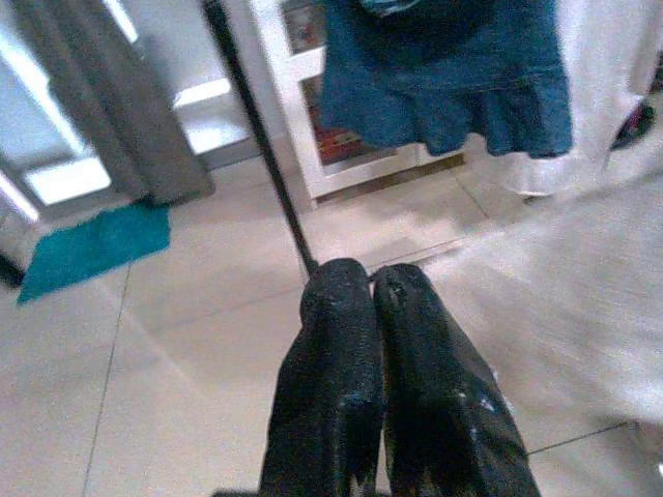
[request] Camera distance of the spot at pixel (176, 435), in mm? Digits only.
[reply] 878
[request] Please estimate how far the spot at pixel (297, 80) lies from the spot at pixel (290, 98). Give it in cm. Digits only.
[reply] 5
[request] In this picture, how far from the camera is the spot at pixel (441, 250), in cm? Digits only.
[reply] 108
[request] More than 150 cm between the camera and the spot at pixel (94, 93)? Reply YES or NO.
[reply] NO
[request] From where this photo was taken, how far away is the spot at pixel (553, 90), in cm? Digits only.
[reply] 55
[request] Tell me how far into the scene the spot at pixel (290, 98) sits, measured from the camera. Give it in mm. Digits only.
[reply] 1025
